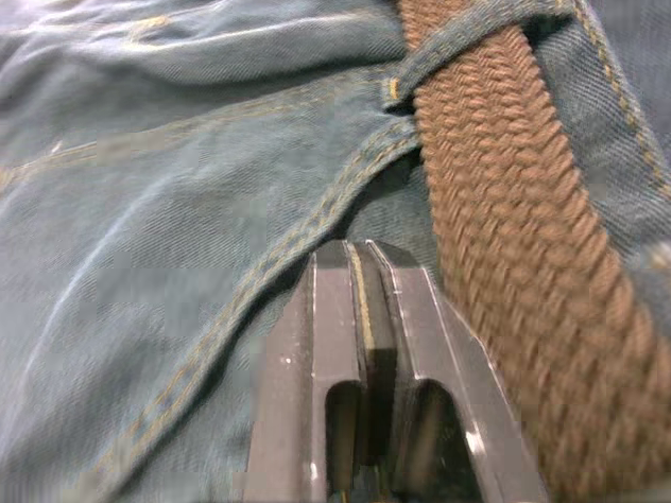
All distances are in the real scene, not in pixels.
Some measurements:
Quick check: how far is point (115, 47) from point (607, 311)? Best guess: 23.5 centimeters.
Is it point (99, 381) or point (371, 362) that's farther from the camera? I think point (99, 381).
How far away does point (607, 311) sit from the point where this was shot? Approximately 6.5 centimeters.
